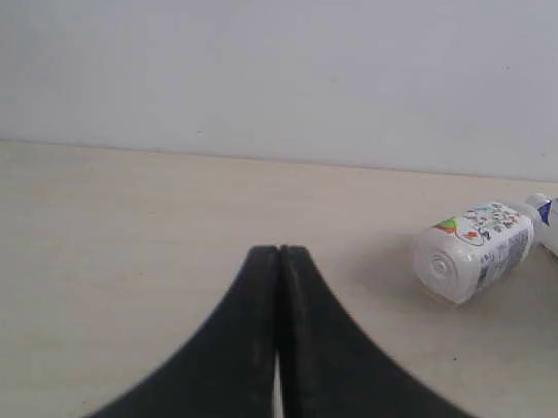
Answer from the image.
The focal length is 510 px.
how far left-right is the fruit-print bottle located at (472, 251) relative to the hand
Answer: Right by 6.7 in.
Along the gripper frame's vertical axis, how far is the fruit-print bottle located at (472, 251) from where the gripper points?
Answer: Down by 6.8 in.
